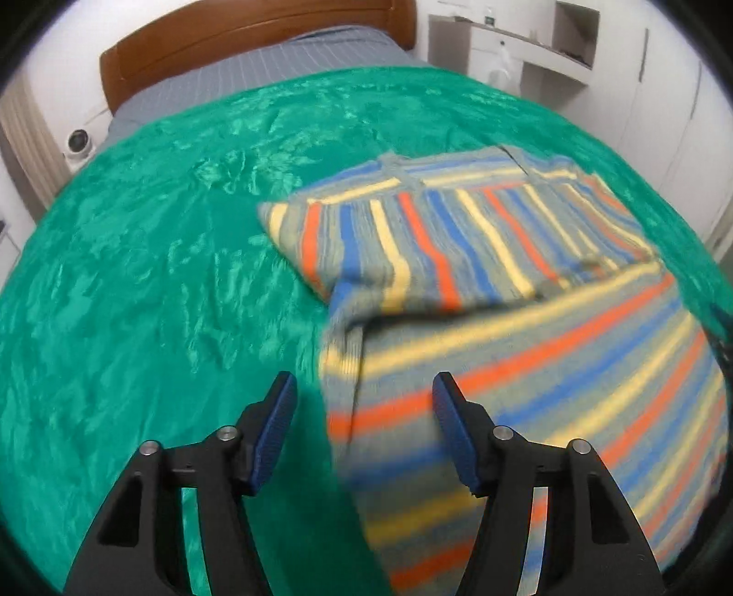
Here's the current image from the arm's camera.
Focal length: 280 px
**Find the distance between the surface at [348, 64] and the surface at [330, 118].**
29.8 inches

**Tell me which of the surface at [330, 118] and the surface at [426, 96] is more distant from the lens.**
the surface at [426, 96]

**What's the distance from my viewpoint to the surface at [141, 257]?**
8.8 inches

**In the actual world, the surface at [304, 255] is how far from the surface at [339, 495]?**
6.1 inches

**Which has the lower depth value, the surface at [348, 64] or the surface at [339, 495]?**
the surface at [339, 495]

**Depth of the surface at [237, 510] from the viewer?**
1.9 inches

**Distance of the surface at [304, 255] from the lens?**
7.8 inches

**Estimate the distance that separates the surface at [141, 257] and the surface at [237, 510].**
11.0 inches

